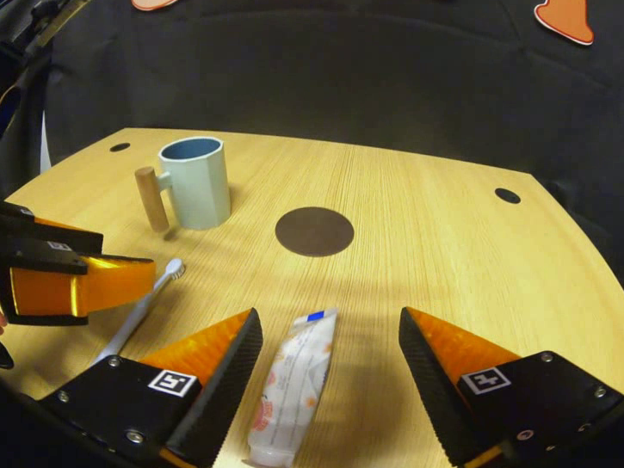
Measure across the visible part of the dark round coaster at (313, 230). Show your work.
True size ≈ 8.7 cm
Opposite edges: (275, 231), (354, 231)
Size in the image = 354 - 275 = 79 px
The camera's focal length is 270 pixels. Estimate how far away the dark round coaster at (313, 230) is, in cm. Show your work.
Depth = focal length * true size / size in the image = 270 * 8.7 / 79 = 29.7 cm
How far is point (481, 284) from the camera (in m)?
0.241
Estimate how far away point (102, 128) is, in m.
0.481
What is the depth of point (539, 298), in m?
0.215
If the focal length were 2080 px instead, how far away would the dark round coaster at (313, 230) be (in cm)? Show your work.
Depth = focal length * true size / size in the image = 2080 * 8.7 / 79 = 229.1 cm
